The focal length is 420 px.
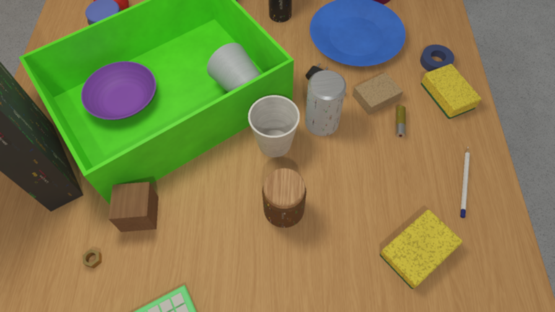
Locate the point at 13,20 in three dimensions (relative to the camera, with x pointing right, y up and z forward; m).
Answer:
(-1.174, 0.603, 1.873)

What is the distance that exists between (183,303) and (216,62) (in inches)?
17.23

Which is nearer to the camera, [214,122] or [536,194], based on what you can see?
[214,122]

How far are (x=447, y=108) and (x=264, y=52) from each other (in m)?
0.38

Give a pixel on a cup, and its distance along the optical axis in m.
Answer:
[274, 123], 0.805 m

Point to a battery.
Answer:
[401,122]

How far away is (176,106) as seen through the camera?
0.85m

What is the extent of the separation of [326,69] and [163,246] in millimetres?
481

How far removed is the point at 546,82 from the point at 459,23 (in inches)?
37.99

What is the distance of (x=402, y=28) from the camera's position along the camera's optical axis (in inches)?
36.63

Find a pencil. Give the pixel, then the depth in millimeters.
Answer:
(465, 184), 753 millimeters

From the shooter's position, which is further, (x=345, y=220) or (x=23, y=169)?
(x=345, y=220)

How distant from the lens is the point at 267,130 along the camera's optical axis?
2.677ft

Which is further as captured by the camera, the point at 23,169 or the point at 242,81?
the point at 242,81

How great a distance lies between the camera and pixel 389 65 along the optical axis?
2.966 feet

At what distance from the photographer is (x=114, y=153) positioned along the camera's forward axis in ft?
2.62

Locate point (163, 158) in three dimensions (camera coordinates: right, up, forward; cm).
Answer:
(-19.8, -0.4, 73.4)

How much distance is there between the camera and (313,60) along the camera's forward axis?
914 mm

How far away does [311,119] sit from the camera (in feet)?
2.55

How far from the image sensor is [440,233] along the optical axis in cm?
68.9
